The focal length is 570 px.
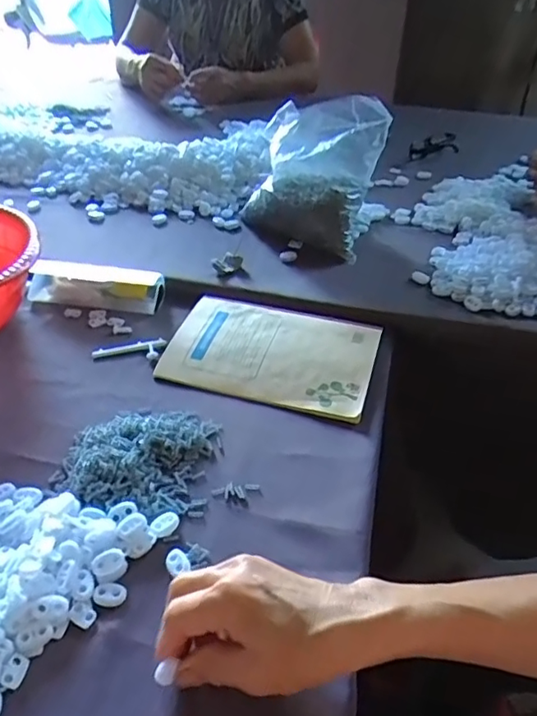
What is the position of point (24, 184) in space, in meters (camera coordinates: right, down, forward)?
(-0.400, -0.285, 0.934)

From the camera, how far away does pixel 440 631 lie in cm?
31.8

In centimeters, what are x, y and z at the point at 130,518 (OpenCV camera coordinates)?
(-10.2, 11.9, 42.2)

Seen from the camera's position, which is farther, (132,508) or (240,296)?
(240,296)

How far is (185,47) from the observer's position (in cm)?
161.0

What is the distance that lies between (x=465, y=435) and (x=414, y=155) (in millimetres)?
532

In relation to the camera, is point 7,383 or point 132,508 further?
point 7,383

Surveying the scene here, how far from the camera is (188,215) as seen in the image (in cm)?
83.8

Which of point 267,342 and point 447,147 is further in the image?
point 447,147

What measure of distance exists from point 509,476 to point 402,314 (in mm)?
302

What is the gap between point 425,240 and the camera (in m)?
0.80

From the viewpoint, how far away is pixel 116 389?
1.819 ft

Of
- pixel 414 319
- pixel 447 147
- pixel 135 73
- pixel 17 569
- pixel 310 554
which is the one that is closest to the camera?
pixel 17 569

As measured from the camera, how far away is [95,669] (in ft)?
1.16

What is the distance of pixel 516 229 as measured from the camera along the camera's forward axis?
0.77m

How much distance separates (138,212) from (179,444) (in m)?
0.48

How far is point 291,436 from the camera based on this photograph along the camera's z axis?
51.1 centimetres

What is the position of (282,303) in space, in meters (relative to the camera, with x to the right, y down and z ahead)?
(0.017, -0.064, 0.663)

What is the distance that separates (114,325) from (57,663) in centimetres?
37.0

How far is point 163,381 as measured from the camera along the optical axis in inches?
22.34

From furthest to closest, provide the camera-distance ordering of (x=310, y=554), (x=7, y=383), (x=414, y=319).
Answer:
1. (x=414, y=319)
2. (x=7, y=383)
3. (x=310, y=554)

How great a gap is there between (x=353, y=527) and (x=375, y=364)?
0.19 m

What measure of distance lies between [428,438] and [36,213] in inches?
25.73
